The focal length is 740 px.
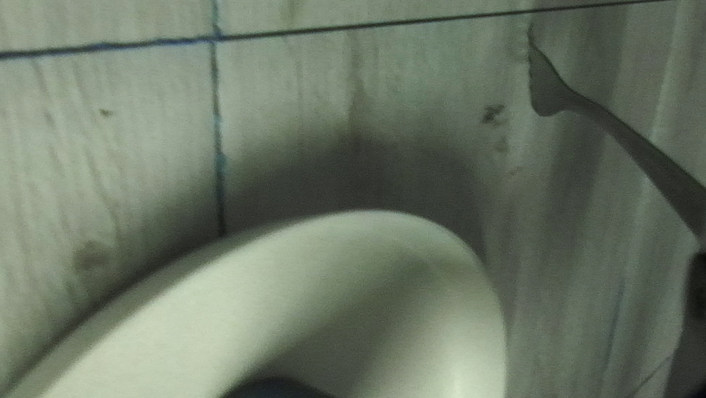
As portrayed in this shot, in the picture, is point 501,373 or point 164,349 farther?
point 501,373

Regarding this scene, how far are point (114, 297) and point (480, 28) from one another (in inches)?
6.31

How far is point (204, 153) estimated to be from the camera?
208mm

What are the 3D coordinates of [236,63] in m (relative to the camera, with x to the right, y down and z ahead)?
(-0.030, -0.036, 0.208)

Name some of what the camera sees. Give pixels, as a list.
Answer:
- slim grey metal fork (636, 141)

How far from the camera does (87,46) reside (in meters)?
0.18

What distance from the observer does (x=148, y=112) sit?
194 millimetres

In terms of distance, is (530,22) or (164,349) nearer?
(164,349)

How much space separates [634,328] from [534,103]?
10.78 inches

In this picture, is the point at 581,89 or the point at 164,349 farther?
the point at 581,89

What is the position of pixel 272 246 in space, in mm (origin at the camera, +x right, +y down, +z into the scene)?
(-23, 14, 224)

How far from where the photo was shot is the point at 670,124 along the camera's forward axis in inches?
17.53

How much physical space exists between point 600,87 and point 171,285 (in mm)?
255

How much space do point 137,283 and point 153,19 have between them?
6.7 centimetres

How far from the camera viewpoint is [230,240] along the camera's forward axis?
200 mm

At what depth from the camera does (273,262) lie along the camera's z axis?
23.2 centimetres

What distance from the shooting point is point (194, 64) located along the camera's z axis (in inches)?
7.83

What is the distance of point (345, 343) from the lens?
0.27 metres
